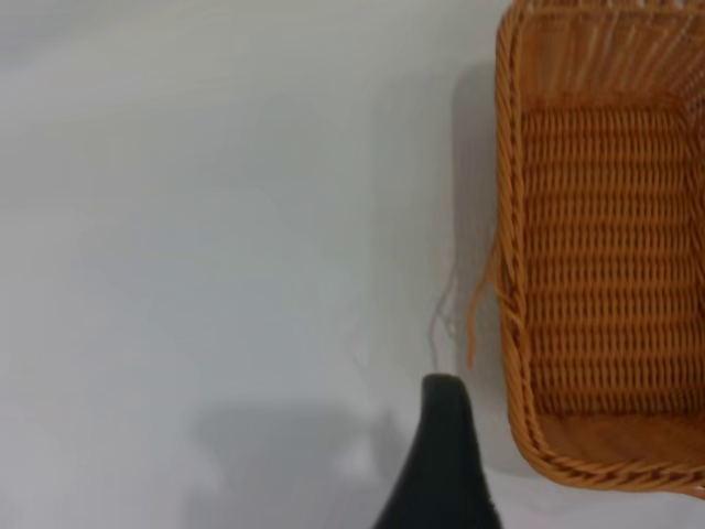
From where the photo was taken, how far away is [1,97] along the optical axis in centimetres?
50.2

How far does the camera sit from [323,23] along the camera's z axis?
0.533 meters

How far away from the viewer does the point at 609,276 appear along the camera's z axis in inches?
18.79

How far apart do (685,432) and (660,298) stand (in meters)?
0.095

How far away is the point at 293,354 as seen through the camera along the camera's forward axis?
46.5 centimetres

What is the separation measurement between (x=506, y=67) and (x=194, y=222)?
23.8cm

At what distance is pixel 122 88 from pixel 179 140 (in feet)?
0.196

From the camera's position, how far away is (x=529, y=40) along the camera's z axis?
45.8 centimetres

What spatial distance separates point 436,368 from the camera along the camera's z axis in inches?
18.44

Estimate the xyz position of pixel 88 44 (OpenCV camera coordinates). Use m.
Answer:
(-0.206, -0.173, 0.517)

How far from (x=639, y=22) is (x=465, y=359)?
9.90 inches

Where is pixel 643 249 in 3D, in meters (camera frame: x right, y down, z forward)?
(0.201, -0.016, 0.482)

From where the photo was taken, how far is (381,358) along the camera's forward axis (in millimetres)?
468

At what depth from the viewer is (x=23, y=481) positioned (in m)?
0.435

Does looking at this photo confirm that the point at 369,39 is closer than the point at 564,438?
No

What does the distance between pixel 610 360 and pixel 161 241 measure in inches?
12.68

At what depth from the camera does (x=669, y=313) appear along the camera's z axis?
47.2 cm

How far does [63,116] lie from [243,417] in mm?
259

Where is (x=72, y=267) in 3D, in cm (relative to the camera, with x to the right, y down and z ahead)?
(-20.0, -0.4, 47.2)
